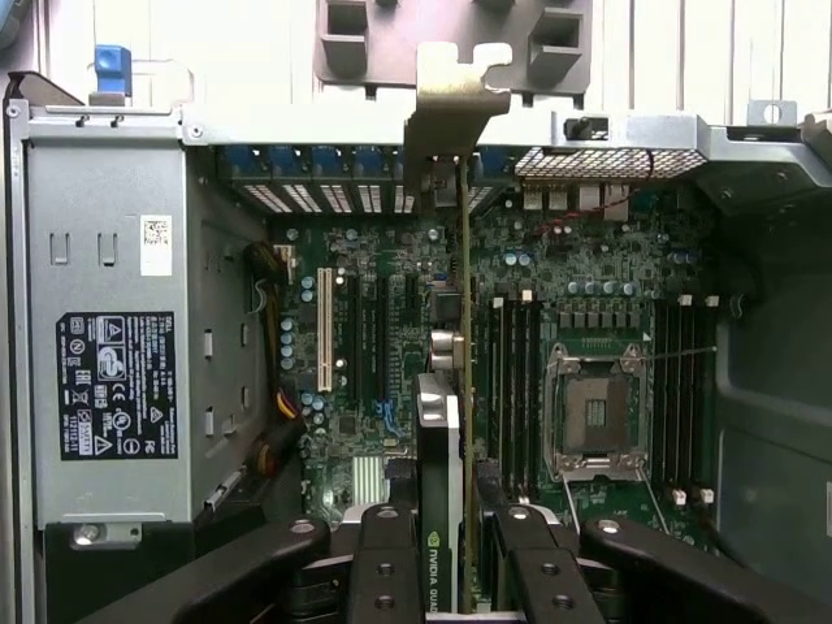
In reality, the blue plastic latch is 0.6 inches wide.
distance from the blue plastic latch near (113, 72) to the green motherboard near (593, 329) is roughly 12.8 inches
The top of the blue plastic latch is 6.3 inches above the work surface.
